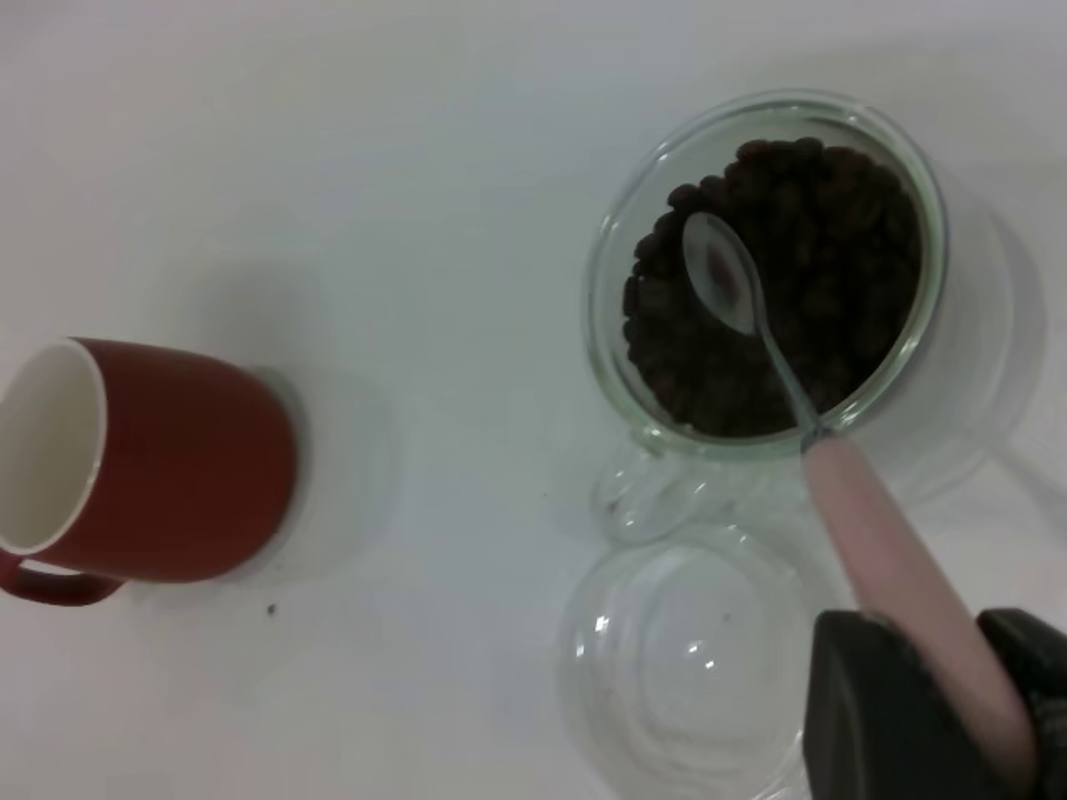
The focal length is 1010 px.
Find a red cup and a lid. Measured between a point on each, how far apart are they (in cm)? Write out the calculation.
Red cup: pixel (150, 457), depth: about 35.4 cm
Lid: pixel (687, 629), depth: about 31.0 cm
Gap across the image: about 18.6 cm
Depth gap = 35.4 - 31.0 = 4.4 cm
Distance = sqrt(gap across the image^2 + depth gap^2) = sqrt(18.6^2 + 4.4^2) = 19.1 cm
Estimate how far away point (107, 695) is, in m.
0.454
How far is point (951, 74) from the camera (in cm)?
29.8
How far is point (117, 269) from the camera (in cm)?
51.4
